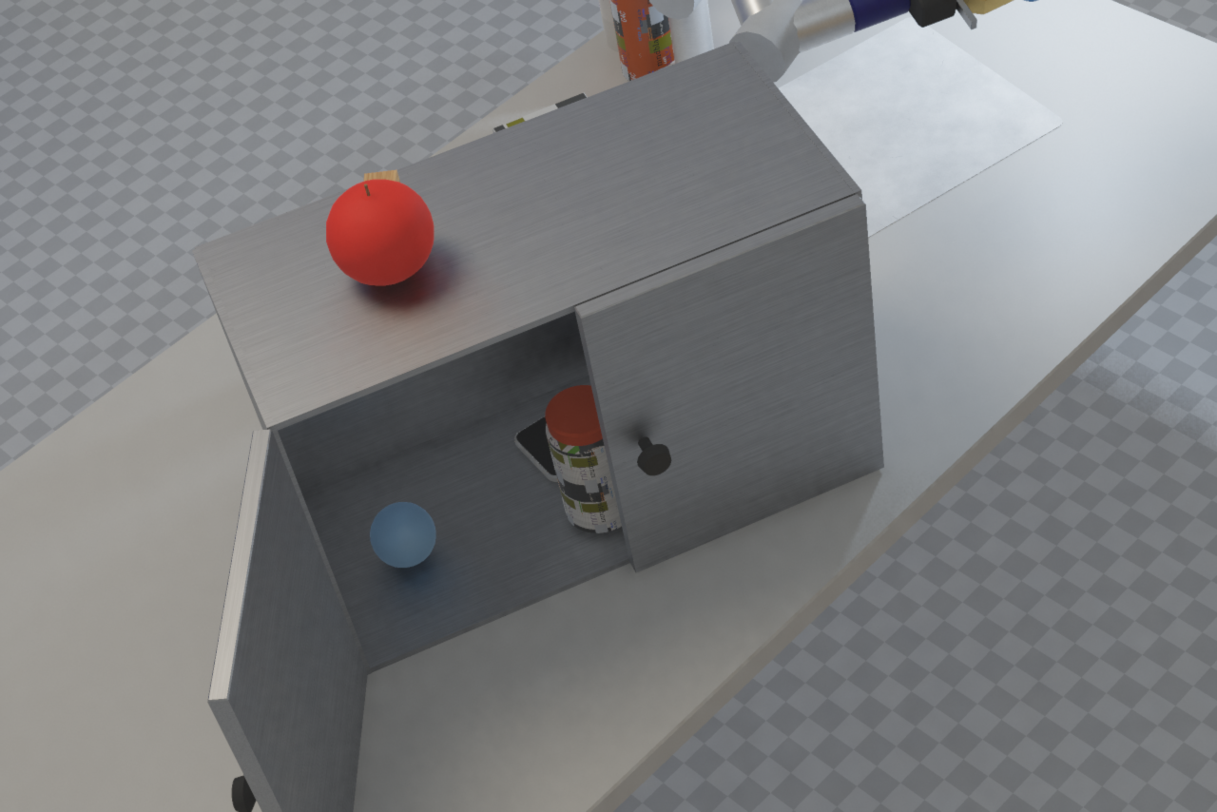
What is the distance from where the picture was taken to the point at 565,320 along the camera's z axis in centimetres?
185.5

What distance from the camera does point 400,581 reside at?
5.832 feet

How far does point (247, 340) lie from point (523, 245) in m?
0.223

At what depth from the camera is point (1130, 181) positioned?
199.5 centimetres

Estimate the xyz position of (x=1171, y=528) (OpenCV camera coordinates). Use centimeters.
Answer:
(67.3, 14.6, 246.1)

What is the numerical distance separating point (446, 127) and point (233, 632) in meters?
1.896

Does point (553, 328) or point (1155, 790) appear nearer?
point (553, 328)

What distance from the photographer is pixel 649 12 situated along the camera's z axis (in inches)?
83.71

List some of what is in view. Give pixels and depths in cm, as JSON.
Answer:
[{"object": "ball", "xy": [402, 534], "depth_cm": 174.7}]

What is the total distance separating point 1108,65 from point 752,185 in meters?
0.679

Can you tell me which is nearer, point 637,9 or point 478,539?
point 478,539

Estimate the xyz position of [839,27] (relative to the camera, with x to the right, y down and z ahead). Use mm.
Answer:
(199, -327, 1778)

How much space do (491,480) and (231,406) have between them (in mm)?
289

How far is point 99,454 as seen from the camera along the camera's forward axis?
194.3 centimetres

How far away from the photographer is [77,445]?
6.417 ft

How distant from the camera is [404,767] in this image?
1.654 metres

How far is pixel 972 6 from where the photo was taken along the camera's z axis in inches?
70.19

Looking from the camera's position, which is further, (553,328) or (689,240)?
(553,328)
